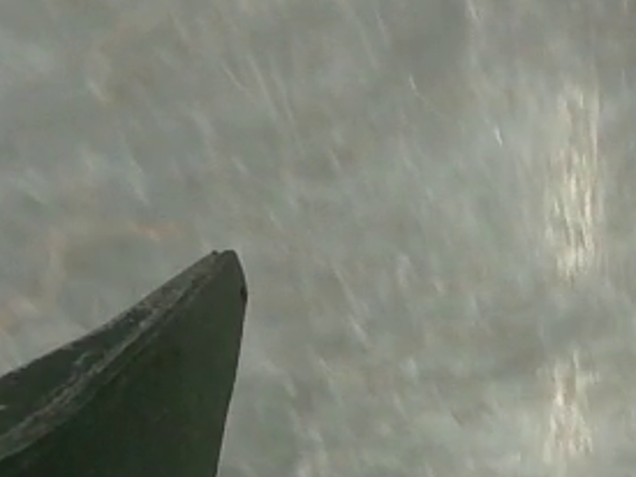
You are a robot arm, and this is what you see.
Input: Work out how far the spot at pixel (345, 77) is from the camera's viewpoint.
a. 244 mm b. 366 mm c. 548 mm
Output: b
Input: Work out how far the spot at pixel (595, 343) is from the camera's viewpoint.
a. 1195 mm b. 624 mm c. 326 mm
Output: c
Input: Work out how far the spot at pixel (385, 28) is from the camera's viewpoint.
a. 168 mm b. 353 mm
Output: b
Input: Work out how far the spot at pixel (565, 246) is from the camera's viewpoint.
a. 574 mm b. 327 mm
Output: b
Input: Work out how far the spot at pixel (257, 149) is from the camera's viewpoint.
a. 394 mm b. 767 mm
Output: a
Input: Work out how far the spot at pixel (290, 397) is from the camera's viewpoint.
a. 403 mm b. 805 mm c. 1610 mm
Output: a
